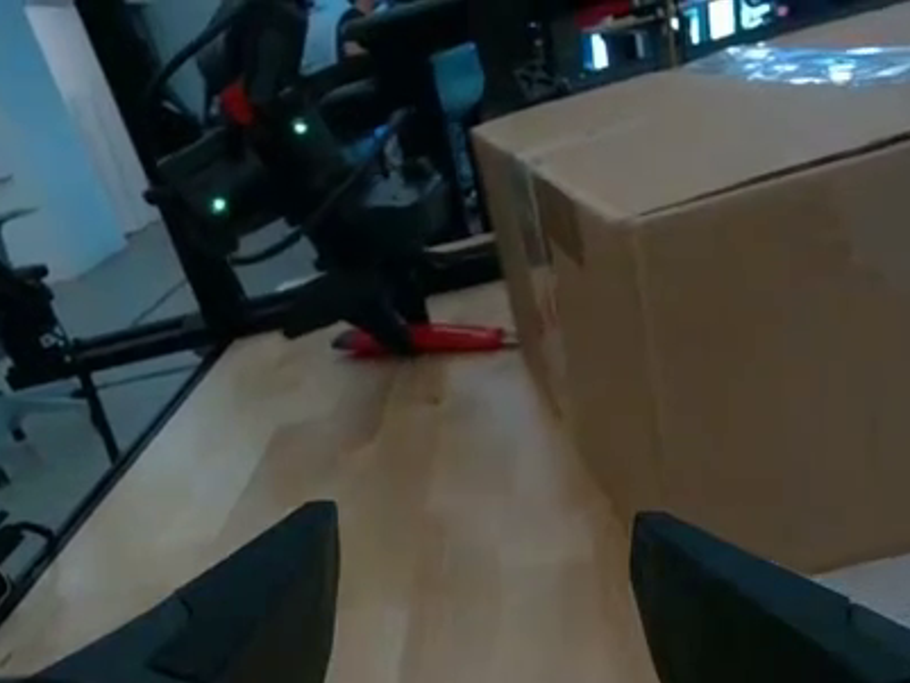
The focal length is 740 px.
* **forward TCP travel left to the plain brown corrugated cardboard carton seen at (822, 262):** 13.4cm.
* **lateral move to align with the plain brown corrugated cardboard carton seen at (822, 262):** Right 11.5cm.
